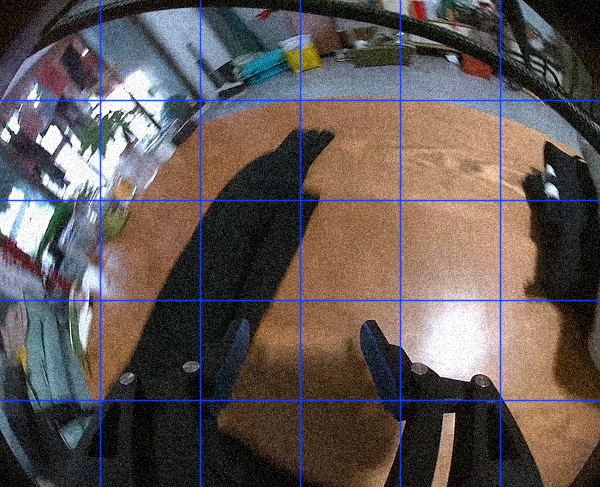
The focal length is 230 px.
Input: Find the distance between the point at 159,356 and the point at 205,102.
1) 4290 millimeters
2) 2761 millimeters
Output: 2)
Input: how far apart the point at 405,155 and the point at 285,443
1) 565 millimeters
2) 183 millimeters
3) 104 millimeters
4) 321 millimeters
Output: 4)
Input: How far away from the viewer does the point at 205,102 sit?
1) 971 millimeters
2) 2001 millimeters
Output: 2)
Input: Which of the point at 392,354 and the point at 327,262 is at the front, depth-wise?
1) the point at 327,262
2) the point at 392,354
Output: 2)
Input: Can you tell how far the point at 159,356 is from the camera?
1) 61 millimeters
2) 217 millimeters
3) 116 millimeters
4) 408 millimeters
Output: 2)
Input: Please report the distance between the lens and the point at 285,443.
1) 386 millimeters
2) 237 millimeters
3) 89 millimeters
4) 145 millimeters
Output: 4)
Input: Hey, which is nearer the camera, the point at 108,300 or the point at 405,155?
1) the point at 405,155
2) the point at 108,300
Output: 1)
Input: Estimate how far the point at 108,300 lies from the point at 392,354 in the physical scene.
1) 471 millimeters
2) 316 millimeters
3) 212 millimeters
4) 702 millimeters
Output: 1)
